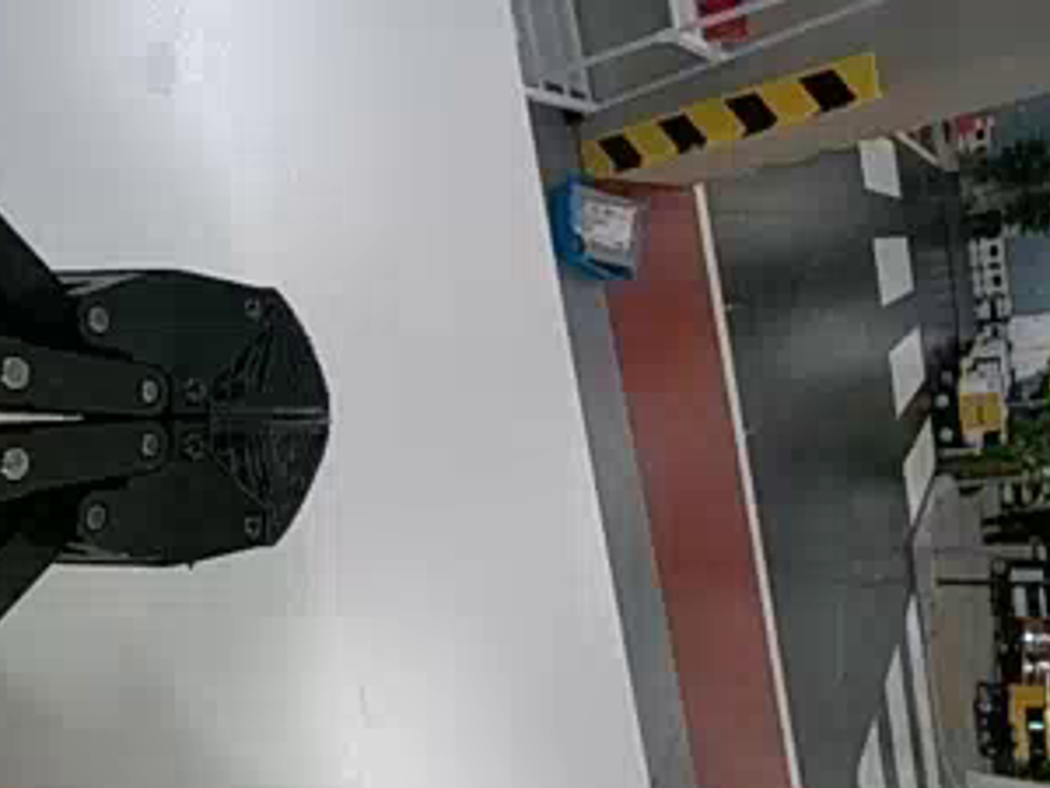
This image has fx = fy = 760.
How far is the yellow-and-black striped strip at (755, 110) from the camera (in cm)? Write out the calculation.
Real span ~ 77.4 cm
Edges: (587, 161), (875, 75)
Span in the image = sqrt((875 - 587)**2 + (161 - 75)**2) = 301 px
Depth = focal length * real span / span in the image = 760 * 77.4 / 301 = 195.4 cm
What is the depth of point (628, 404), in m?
2.30
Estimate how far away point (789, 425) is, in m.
3.69
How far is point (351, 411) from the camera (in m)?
0.33
